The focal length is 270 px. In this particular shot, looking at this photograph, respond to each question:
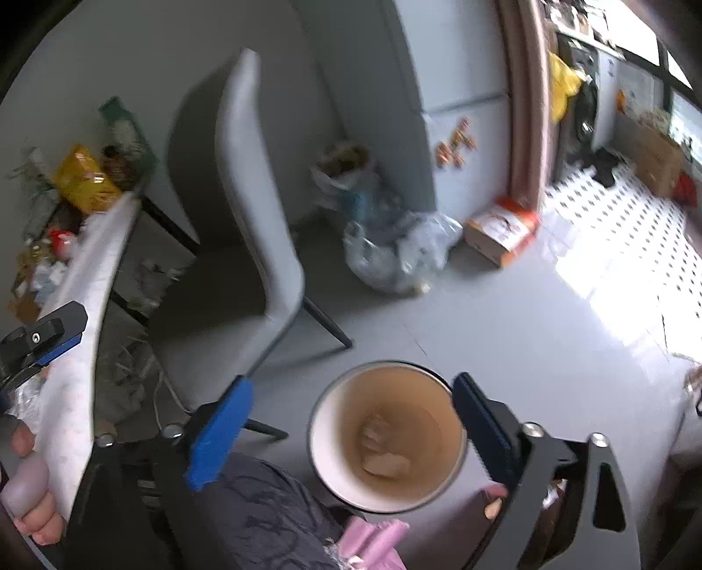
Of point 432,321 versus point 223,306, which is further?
point 432,321

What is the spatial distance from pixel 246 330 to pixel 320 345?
459mm

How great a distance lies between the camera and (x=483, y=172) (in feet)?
2.635

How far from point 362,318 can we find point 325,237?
493 millimetres

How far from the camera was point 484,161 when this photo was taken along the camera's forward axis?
2.529ft

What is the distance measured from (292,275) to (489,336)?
2.084 ft

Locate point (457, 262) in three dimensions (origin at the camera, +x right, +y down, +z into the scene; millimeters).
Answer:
(408, -147, 971)

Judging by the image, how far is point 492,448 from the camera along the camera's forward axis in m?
0.071

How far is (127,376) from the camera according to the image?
105.6 cm

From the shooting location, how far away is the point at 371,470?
0.497 m

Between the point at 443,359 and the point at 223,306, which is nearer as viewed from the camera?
the point at 223,306

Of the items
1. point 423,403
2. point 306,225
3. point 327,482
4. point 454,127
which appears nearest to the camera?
point 327,482

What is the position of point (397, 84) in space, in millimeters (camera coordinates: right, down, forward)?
(125, -581, 545)

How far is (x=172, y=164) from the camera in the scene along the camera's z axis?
1.738 feet

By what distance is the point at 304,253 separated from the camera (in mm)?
1228

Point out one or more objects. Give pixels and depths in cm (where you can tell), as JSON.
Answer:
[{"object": "box", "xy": [499, 233], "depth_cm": 85.3}, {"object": "chair", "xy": [263, 206], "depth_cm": 39.4}, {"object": "yellow packet", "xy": [84, 180]}]

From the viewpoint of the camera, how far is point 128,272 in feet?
3.165

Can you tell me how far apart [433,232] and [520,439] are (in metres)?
0.756
